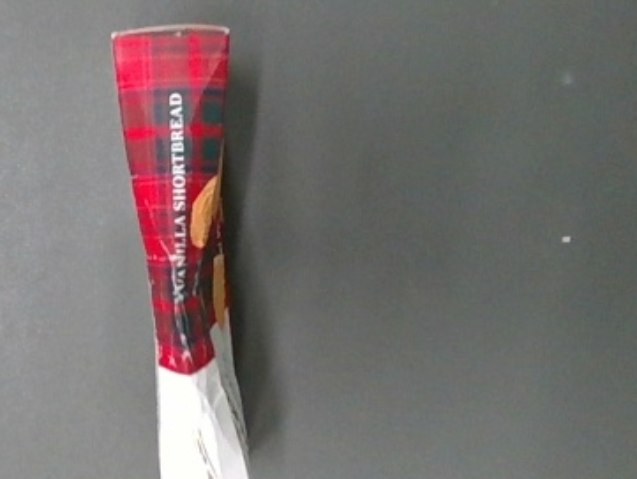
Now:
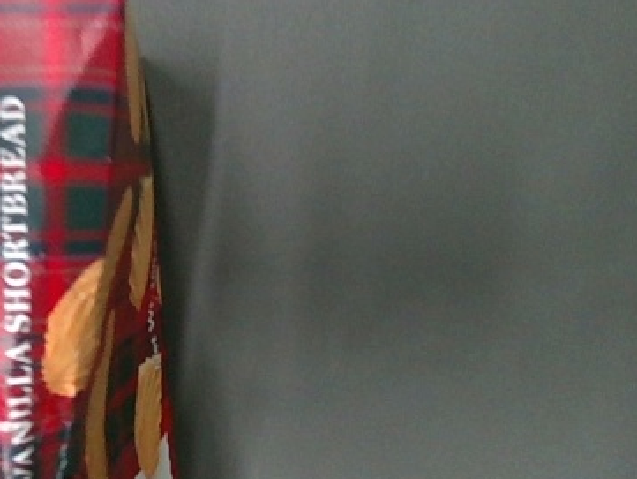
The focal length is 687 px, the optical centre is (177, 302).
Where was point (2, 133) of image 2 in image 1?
[171, 111]
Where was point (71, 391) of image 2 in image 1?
[201, 245]
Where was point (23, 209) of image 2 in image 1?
[182, 149]
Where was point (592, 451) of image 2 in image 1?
[514, 323]
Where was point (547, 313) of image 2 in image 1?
[482, 227]
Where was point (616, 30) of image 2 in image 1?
[524, 36]
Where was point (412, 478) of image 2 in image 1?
[391, 341]
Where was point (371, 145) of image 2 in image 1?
[361, 115]
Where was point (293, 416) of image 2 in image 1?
[311, 298]
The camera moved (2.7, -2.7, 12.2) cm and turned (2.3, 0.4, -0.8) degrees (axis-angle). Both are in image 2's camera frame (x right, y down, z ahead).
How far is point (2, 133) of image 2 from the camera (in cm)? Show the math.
Match in image 1: (171, 111)
Lens distortion: small
Without the rotation = (171, 111) rotated by (-2.3, -0.4, 0.8) degrees = (169, 140)
Disparity in x = 169 - 2 = 167 px
Pixels from centre = 169 - 177 = -8 px
Depth = (focal length * move right - pixels from centre * move ahead) / disparity = (687 * 2.7 - (-8) * 12.2) / 167 = (1854.9 - (-97.6)) / 167 = 1952.5 / 167 = 11.7 cm
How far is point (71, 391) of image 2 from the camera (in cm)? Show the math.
Match in image 1: (201, 245)
Lens distortion: small
Without the rotation = (201, 245) rotated by (-2.3, -0.4, 0.8) degrees = (197, 273)
Disparity in x = 197 - 71 = 126 px
Pixels from centre = 197 - 177 = 20 px
Depth = (focal length * move right - pixels from centre * move ahead) / disparity = (687 * 2.7 - 20 * 12.2) / 126 = (1854.9 - 244) / 126 = 1610.9 / 126 = 12.8 cm
